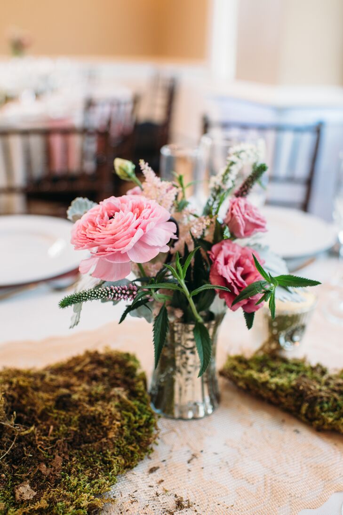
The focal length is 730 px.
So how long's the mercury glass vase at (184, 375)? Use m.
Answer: 0.11 meters.
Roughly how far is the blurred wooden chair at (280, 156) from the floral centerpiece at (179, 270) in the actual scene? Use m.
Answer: 1.94 meters.
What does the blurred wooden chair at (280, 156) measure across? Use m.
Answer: 0.43 meters.
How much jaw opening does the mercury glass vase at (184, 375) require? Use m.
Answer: 0.07 meters.
